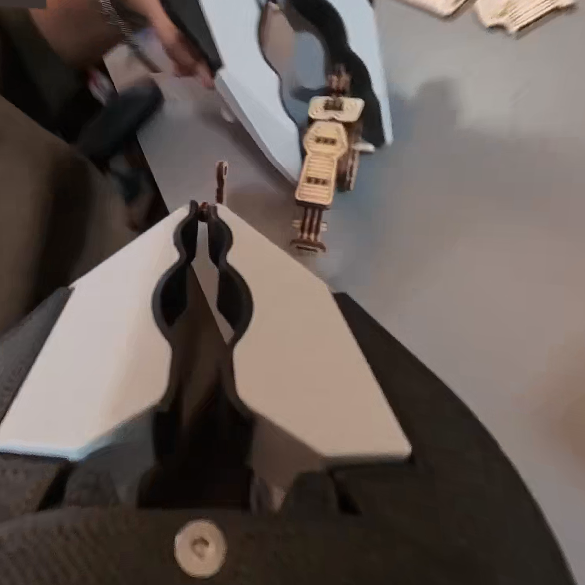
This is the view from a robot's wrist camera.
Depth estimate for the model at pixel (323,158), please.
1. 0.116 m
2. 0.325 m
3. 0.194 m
3
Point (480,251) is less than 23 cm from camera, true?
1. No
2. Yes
2
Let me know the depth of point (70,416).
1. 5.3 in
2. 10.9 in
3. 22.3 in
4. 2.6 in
4
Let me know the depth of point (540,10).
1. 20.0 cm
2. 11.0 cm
1
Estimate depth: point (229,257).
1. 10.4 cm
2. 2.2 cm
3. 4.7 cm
1
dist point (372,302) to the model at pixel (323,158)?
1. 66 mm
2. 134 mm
1
